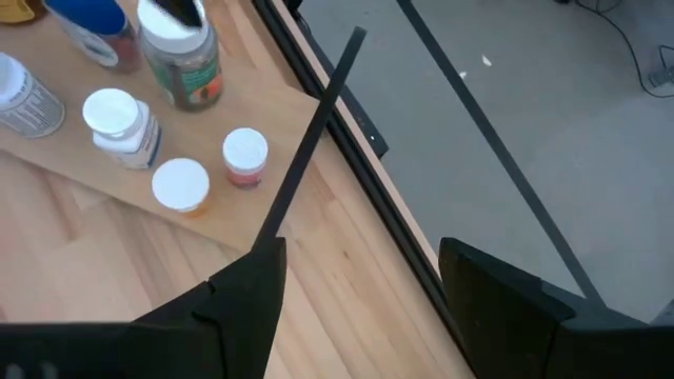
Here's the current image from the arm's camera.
Measured along the approach axis, the fingertips are short of the white bottle at pixel (120, 120) by 179 mm.
In its own frame, the gripper should go toward the white bottle at pixel (120, 120) by 182 mm left and 13 mm up.
